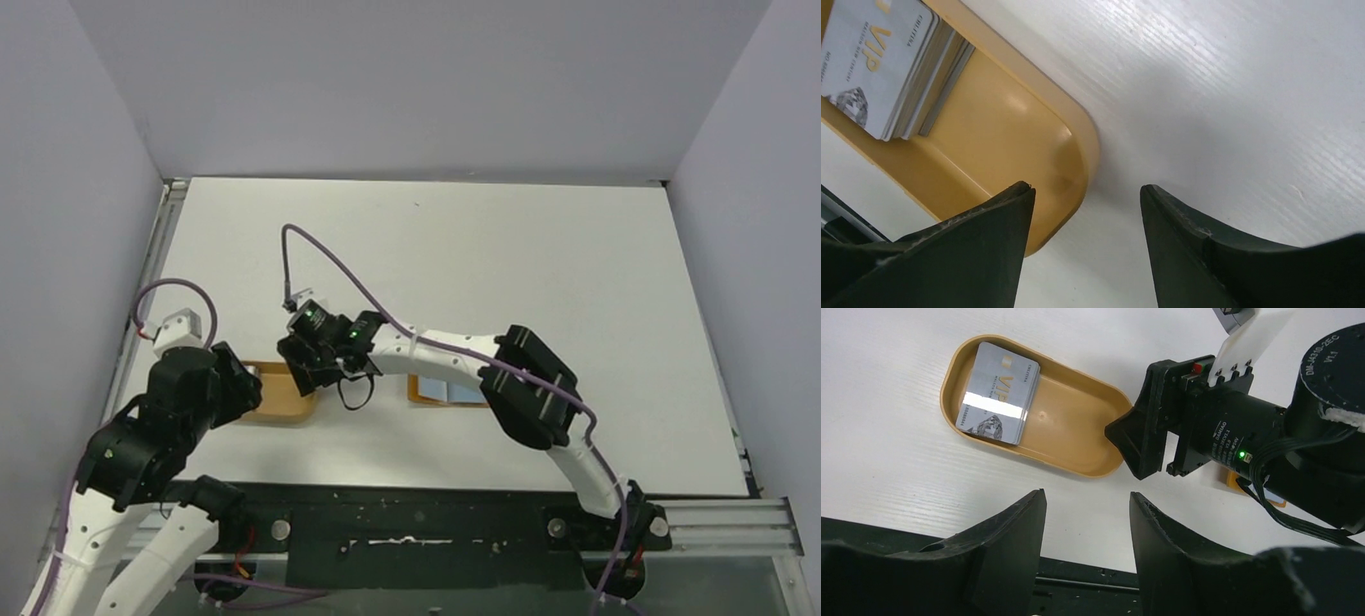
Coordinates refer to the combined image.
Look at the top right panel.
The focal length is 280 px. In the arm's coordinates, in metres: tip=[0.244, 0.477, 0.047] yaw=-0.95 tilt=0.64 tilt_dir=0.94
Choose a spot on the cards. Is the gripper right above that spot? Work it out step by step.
Cards: at (878, 61)
Spot straight below the gripper: (1093, 175)
Gap right in the picture ~ -0.118 m
Gap up in the picture ~ 0.065 m
Picture right, in the arm's axes = (cos(yaw), sin(yaw)) = (cos(-0.95), sin(-0.95)) = (0.582, -0.813)
Picture up, in the arm's axes = (-sin(yaw), cos(yaw)) = (0.813, 0.582)
Move = gap right * picture right + gap up * picture up = -0.118 * (0.582, -0.813) + 0.065 * (0.813, 0.582) = (-0.016, 0.134) m
Goal = tip + move = (0.244, 0.477) + (-0.016, 0.134) = (0.228, 0.611) m
Distance to move = sqrt((-0.016)**2 + 0.134**2) = 0.135 m
Lined up (within 0.02 m)? 0.135 >= 0.02, so no
